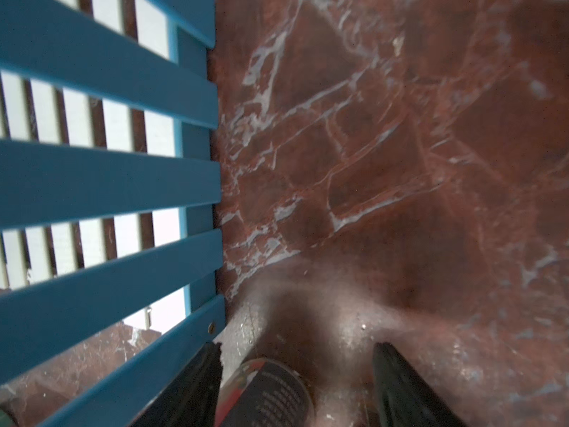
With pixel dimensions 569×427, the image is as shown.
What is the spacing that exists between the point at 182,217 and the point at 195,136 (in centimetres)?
3.8

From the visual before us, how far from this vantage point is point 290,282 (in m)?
0.13

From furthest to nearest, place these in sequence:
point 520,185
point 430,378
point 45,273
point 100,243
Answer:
point 45,273 > point 100,243 > point 430,378 > point 520,185

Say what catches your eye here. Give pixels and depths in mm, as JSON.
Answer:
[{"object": "seed container", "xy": [265, 391], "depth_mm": 114}]

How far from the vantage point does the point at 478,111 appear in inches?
3.53

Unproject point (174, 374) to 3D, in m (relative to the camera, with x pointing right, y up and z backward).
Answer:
(-0.050, -0.069, -0.112)

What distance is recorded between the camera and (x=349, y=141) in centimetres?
10.9

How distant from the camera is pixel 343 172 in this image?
111mm

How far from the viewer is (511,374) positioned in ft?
0.32

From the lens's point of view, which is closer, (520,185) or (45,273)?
(520,185)

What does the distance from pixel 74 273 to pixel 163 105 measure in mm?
65

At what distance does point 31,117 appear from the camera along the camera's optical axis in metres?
0.17

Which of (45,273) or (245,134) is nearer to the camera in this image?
(245,134)

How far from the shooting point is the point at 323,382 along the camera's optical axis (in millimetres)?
128

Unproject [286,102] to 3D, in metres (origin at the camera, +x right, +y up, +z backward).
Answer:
(0.001, 0.050, -0.117)

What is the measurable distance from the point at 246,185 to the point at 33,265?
0.586 ft

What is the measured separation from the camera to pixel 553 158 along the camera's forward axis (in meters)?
0.08
